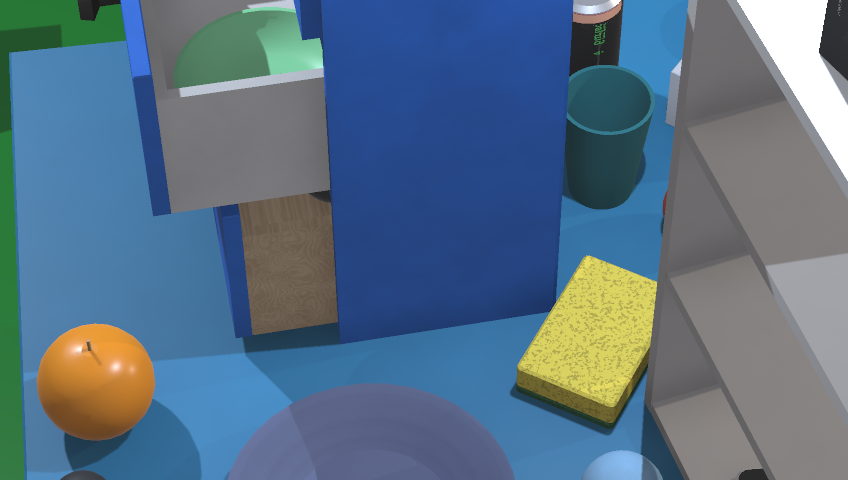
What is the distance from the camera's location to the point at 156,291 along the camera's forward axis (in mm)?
1692

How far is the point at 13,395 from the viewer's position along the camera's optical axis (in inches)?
107.88

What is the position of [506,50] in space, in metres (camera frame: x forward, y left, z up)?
(1.463, -0.051, 0.118)

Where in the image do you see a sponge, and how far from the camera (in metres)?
(592, 343), 1.623 metres

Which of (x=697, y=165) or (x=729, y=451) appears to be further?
(x=729, y=451)

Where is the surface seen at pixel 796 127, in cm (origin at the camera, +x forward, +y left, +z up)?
(139.1, -22.0, 6.7)

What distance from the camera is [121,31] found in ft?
10.234

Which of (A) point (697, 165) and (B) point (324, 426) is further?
(B) point (324, 426)

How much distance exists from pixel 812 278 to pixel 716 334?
16.2 centimetres

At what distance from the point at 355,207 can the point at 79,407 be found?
8.91 inches

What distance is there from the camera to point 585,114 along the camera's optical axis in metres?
1.728

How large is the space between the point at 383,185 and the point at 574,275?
0.628 feet

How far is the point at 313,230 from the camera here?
5.189ft

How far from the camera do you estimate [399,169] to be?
1529 millimetres

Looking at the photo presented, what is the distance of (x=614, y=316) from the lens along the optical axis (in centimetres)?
163.8

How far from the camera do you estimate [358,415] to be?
1.604 metres

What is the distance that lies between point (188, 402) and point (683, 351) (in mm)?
343

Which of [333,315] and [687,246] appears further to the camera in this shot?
[333,315]
